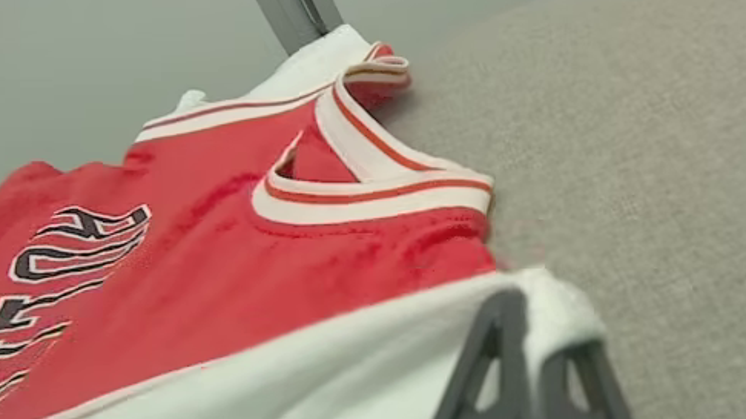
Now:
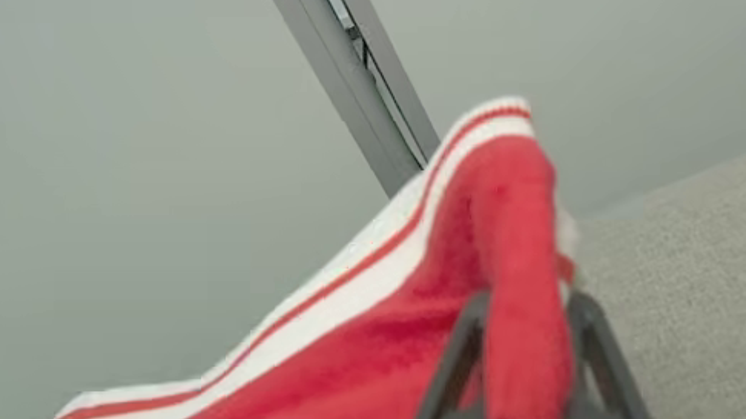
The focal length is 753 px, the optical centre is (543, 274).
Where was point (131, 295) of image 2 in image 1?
[46, 150]
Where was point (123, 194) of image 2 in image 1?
[36, 49]
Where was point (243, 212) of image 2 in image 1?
[151, 69]
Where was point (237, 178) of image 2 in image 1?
[145, 36]
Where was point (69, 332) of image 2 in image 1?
out of view
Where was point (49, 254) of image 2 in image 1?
out of view
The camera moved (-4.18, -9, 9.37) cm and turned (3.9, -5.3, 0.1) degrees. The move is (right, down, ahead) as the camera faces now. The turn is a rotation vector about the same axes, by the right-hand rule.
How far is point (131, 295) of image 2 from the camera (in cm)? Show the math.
Match in image 1: (46, 150)
Lens distortion: too large to triangulate
Depth ≈ 68.5 cm
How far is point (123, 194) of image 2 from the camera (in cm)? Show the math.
Match in image 1: (36, 49)
Lens distortion: too large to triangulate
Depth ≈ 63.8 cm
